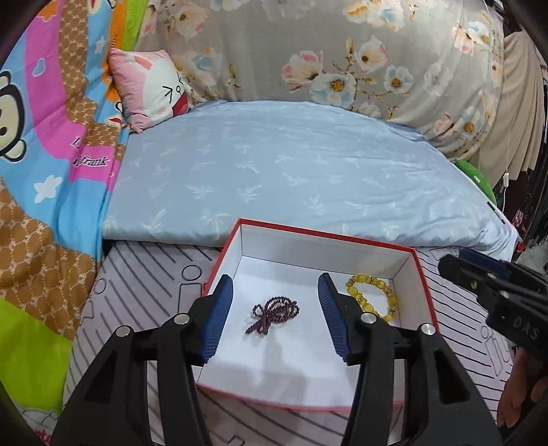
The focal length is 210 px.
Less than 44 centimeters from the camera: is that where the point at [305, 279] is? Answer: Yes.
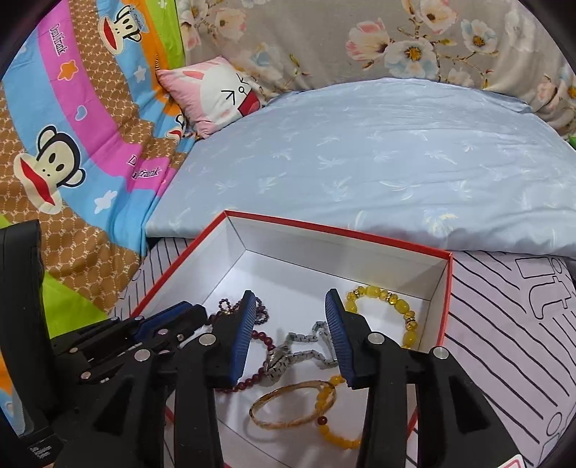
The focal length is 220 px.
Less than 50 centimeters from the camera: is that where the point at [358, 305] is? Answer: Yes.
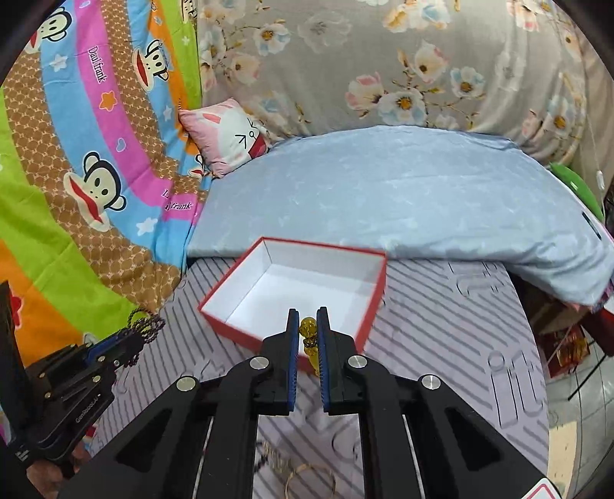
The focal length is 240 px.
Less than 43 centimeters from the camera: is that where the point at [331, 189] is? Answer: No.
